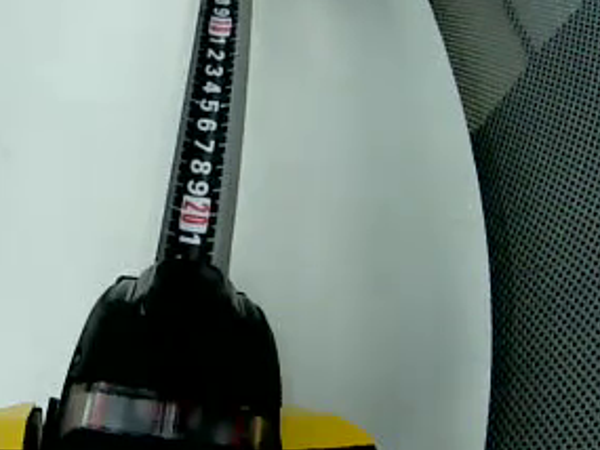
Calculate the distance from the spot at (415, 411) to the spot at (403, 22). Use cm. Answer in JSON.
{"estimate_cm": 21.4}
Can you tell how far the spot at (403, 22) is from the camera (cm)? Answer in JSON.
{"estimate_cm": 25.2}
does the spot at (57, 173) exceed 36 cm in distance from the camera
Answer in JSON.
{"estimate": false}
